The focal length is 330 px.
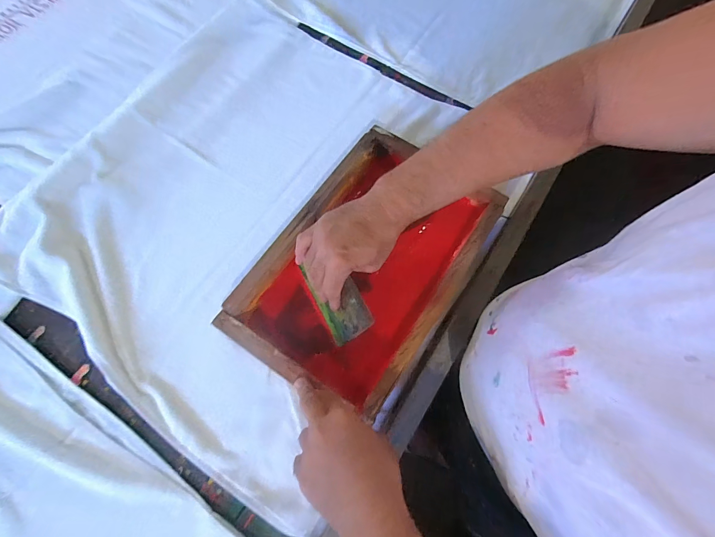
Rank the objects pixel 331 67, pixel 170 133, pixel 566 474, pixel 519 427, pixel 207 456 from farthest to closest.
1. pixel 331 67
2. pixel 170 133
3. pixel 207 456
4. pixel 519 427
5. pixel 566 474

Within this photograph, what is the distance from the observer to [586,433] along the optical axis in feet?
0.775

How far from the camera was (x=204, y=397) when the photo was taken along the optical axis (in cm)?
46.3

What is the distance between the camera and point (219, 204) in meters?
0.569

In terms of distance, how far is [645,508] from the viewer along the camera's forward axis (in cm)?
19.0

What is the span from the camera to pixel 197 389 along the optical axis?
0.468 m

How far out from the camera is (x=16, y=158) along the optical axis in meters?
0.609

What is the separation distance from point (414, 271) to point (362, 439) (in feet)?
0.892

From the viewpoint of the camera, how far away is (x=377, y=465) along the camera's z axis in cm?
31.6

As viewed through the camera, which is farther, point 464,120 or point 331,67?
point 331,67

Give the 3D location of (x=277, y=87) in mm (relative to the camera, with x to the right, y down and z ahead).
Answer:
(-160, -363, 664)

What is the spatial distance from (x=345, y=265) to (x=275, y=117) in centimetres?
41.3

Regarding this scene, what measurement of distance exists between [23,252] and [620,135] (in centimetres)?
79.4

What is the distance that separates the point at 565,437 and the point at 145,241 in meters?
0.601

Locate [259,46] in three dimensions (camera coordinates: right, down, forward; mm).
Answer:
(-204, -462, 691)

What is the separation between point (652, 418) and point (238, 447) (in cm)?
43.9

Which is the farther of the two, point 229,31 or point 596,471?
point 229,31

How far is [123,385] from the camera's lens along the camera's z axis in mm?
465

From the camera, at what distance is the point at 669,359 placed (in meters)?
0.211

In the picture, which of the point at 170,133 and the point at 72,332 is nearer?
the point at 72,332

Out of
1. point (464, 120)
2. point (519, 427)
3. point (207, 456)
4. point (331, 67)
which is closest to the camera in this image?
point (519, 427)

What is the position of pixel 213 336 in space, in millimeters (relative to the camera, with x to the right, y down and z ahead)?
(-217, 102, 499)

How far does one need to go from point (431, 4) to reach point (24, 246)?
2.921ft
